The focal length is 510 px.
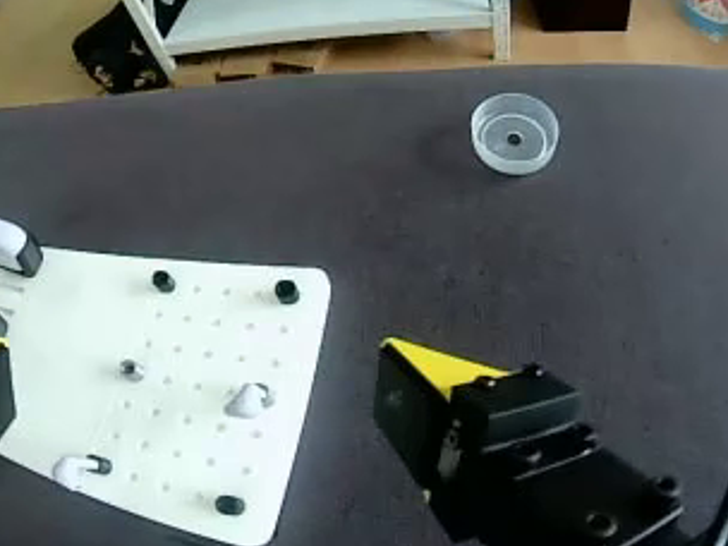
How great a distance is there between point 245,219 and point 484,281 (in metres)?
0.159

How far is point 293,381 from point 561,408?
0.649 ft

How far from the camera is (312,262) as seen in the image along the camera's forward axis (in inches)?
12.05

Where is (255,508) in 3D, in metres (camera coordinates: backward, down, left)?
(-0.233, 0.120, 0.046)

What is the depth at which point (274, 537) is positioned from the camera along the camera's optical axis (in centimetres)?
22.9

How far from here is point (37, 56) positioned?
74.92 inches

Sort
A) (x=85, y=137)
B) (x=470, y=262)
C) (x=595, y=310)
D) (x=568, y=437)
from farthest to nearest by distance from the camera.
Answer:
(x=85, y=137), (x=470, y=262), (x=595, y=310), (x=568, y=437)

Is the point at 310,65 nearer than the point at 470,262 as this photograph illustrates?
No

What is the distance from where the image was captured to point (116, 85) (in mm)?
1575

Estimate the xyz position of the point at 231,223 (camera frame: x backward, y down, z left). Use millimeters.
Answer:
(-327, -32, 88)

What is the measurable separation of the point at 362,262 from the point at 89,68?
1.728m

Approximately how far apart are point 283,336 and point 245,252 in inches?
2.67

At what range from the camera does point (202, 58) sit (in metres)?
1.586

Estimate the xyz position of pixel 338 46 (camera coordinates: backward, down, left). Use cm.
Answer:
(-154.0, -72.9, 5.7)

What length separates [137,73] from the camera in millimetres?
1568

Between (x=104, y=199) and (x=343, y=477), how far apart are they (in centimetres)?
27.3

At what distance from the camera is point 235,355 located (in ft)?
0.903

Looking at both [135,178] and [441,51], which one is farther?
[441,51]

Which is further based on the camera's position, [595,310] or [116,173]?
[116,173]

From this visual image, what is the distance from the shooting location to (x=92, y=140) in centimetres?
39.1

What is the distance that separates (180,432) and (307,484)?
0.245ft

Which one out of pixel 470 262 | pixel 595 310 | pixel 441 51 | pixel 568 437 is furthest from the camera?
pixel 441 51

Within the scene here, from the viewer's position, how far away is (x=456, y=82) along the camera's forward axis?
363 mm
